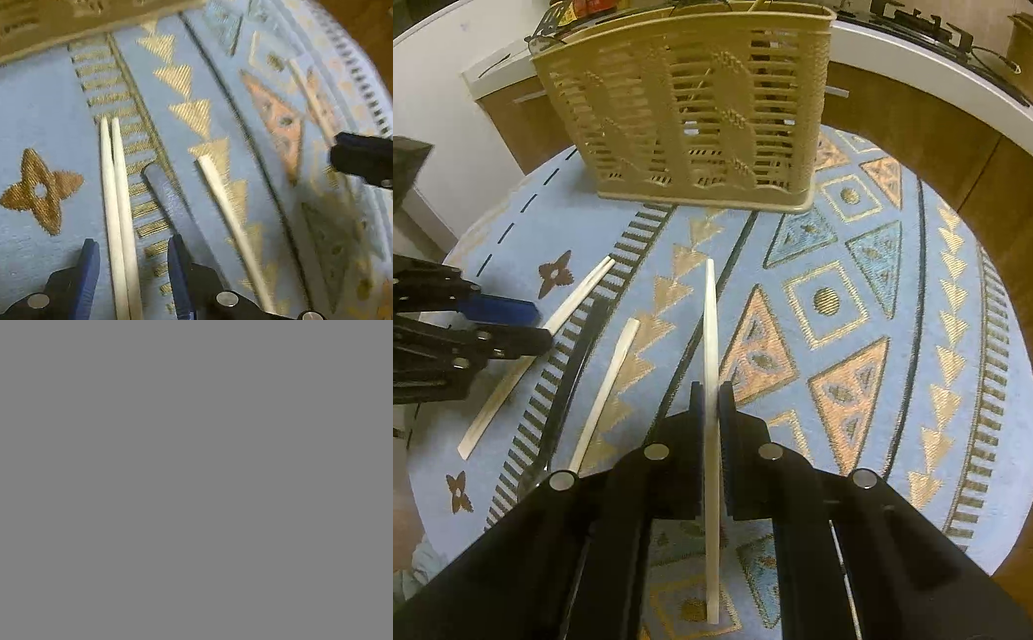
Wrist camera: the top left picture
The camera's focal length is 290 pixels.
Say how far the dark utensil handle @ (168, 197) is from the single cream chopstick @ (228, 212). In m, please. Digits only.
0.034
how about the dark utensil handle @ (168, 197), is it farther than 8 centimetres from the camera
Yes
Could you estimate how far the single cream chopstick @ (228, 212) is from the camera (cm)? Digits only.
14.8
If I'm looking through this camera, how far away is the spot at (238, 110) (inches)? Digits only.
6.9
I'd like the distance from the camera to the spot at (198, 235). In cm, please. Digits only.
13.9
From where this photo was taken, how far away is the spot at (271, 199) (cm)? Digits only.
16.6
